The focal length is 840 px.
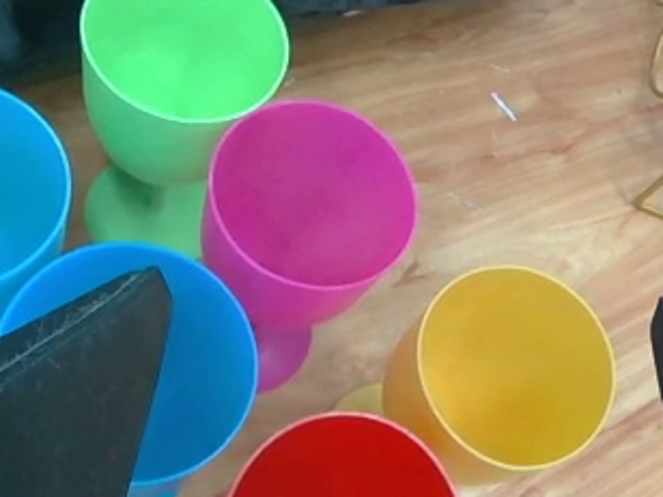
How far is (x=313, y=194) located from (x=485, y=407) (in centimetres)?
13.1

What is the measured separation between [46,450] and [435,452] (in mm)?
231

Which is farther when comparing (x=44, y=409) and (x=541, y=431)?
(x=541, y=431)

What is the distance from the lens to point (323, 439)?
31.1 centimetres

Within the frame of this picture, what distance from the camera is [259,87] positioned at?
37.3cm

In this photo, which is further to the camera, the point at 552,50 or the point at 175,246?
the point at 552,50

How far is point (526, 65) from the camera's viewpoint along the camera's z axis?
2.017 ft

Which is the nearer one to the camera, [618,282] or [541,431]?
[541,431]

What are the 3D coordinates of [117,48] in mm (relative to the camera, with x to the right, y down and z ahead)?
(-96, -91, 385)

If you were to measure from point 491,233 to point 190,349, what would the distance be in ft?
0.885

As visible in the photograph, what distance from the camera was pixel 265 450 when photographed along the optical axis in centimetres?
28.8

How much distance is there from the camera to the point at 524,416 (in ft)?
1.241

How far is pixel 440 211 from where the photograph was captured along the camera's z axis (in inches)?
21.32

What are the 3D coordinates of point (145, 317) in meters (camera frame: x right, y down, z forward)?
(-0.030, 0.011, 0.142)

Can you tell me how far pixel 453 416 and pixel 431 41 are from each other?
29.4cm

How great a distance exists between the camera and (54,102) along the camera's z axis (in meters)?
0.501

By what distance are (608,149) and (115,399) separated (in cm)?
53.7

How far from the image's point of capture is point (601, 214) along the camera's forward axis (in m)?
0.576

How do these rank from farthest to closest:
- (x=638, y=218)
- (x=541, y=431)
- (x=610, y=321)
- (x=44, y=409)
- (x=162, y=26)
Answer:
(x=638, y=218) → (x=610, y=321) → (x=162, y=26) → (x=541, y=431) → (x=44, y=409)

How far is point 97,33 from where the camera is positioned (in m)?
0.355

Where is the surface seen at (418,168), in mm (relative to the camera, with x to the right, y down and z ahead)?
(58, -53, 551)

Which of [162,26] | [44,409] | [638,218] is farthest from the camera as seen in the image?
[638,218]

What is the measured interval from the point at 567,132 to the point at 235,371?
379 mm
